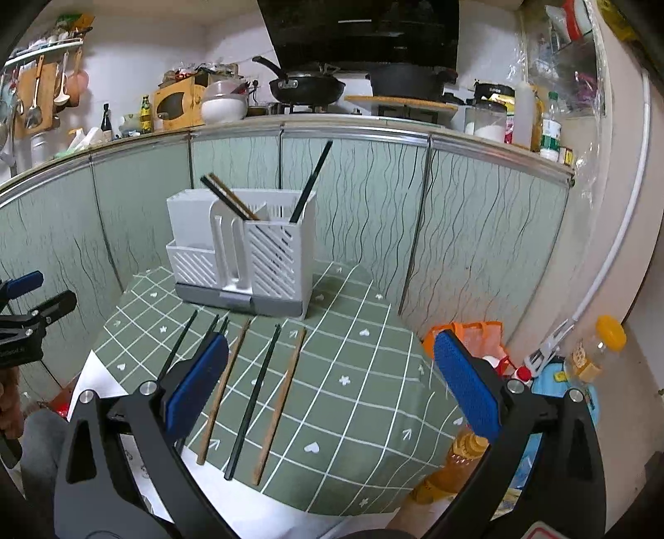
The depth of the holder at pixel [274, 257] is 34cm.
The camera's distance to the worktop at pixel [357, 353] comes out to 34cm.
The estimated depth of the spot at pixel [268, 232] from the camera is 32cm.
The spot at pixel [263, 124] lies at roughly 72cm from the camera.
Seen from the camera, the spot at pixel [238, 405] lies at a depth of 26cm.
